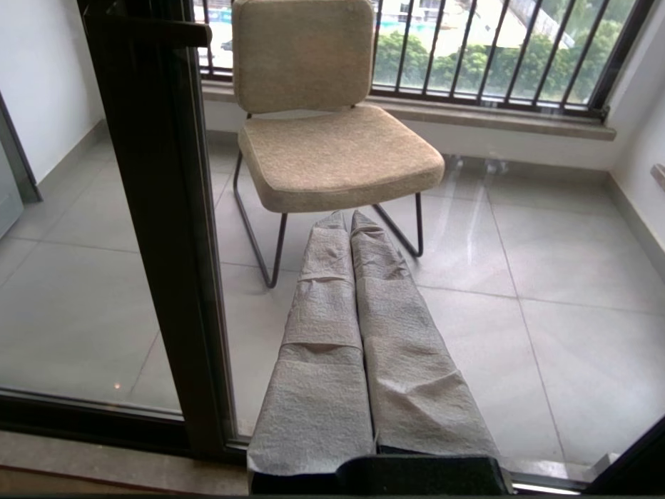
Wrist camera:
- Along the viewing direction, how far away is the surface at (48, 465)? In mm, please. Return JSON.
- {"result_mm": 1069}
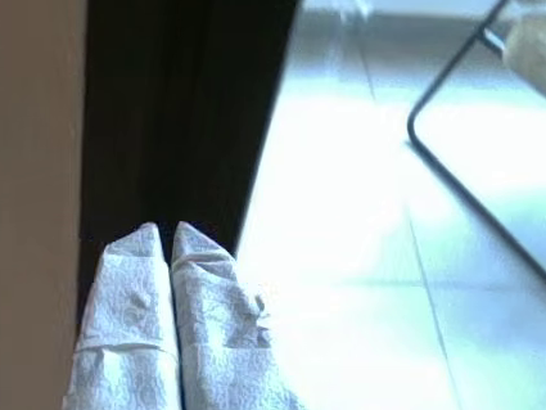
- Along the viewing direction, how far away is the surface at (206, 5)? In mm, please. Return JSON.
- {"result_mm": 457}
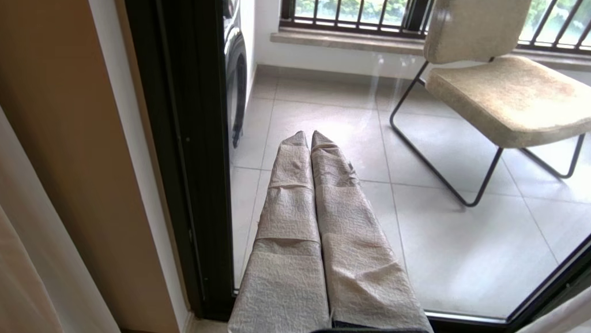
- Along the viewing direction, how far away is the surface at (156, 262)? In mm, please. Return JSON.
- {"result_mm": 789}
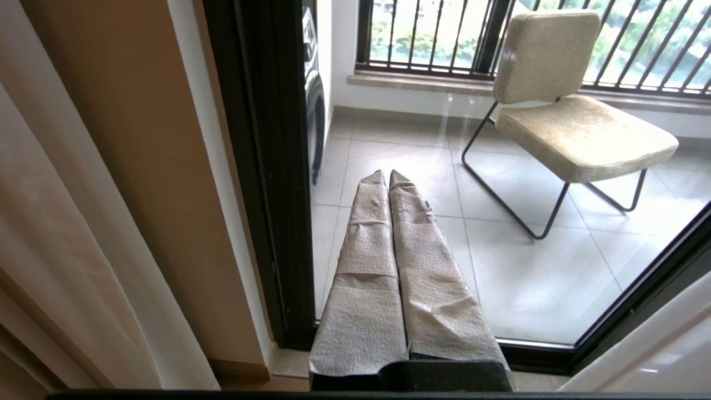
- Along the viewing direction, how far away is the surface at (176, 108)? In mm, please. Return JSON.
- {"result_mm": 505}
